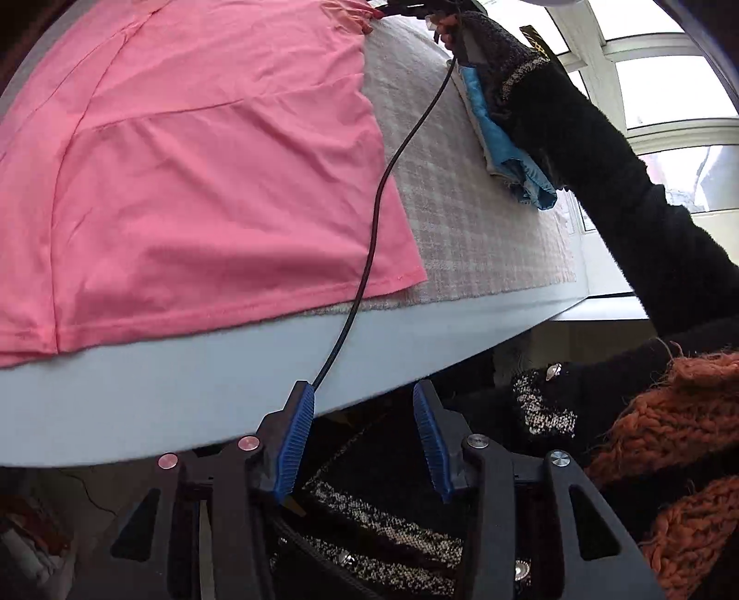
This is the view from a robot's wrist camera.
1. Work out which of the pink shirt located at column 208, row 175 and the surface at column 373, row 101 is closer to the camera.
the pink shirt located at column 208, row 175
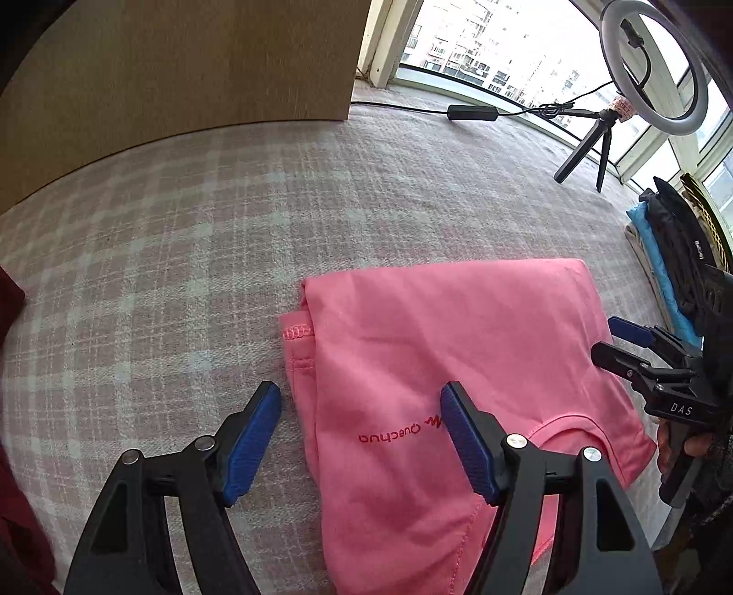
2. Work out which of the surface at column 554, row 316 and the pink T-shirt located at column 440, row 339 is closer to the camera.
the pink T-shirt located at column 440, row 339
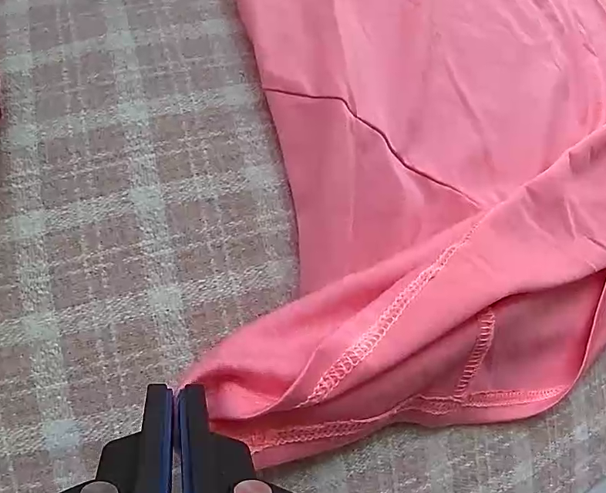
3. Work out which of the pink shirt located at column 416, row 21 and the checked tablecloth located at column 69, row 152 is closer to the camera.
the checked tablecloth
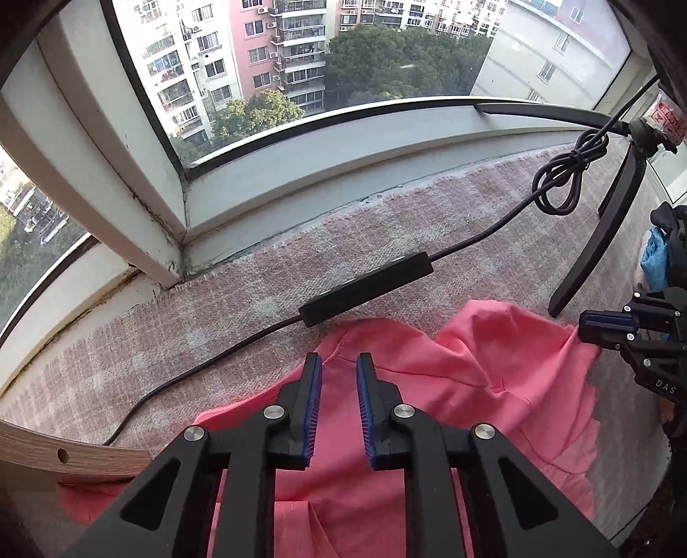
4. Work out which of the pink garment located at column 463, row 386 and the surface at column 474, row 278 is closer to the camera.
the pink garment located at column 463, row 386
